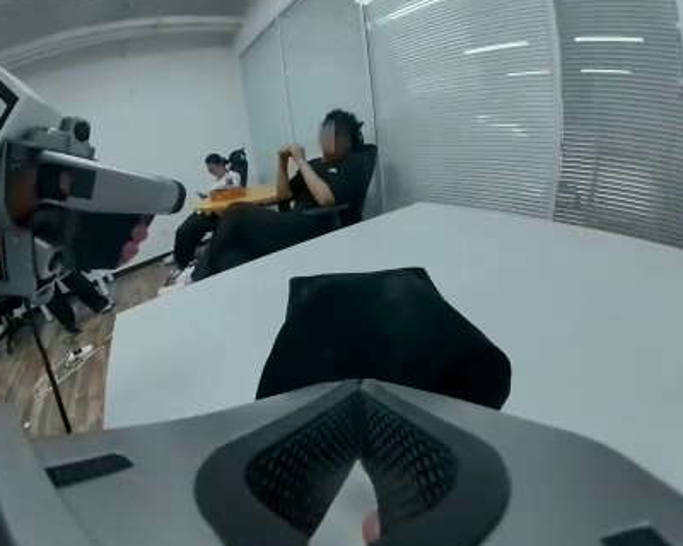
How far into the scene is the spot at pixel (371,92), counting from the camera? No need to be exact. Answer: 135 centimeters
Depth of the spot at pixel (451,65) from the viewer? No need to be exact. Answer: 94 centimeters
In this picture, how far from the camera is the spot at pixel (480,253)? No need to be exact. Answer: 47 centimeters
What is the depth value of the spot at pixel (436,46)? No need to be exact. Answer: 94 centimeters
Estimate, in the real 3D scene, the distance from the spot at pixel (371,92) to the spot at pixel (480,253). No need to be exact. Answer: 137 centimeters
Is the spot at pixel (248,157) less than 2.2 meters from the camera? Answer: no
